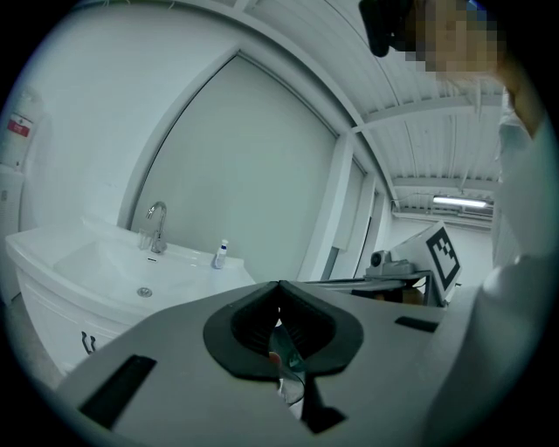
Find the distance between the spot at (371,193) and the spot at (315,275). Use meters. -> I get 1.706 meters.
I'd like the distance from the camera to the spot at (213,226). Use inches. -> Depth: 33.4 inches.
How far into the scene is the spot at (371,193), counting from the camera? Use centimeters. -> Its depth is about 193.8 centimeters.
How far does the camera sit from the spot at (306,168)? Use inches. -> It's about 49.3 inches away.
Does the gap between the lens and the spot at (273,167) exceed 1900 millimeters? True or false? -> false
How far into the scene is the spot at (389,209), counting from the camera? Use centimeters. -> 272.6 centimeters.
